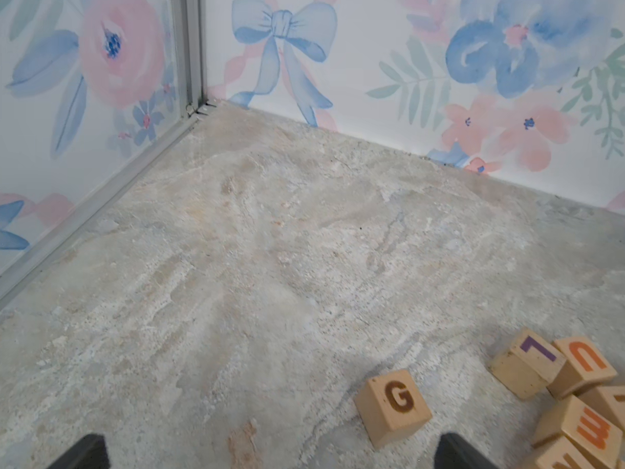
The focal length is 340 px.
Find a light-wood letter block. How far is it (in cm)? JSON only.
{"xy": [527, 366], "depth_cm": 23.0}
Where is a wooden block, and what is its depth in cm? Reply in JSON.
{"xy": [394, 413], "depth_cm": 20.0}
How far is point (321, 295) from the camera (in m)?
0.289
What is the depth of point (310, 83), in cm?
47.9
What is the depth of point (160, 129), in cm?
49.5
